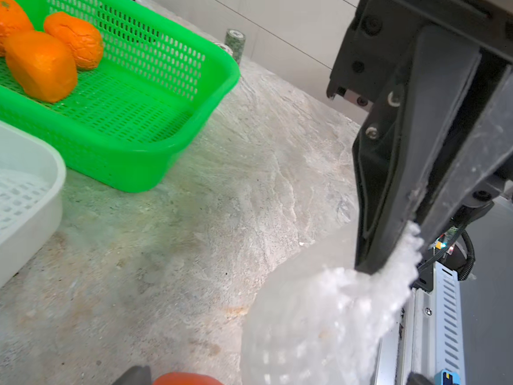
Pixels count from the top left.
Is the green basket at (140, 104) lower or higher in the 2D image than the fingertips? higher
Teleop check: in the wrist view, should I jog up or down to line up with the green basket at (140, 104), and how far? up 0.014 meters
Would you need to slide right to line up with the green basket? no
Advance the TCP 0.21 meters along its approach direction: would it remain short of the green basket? yes
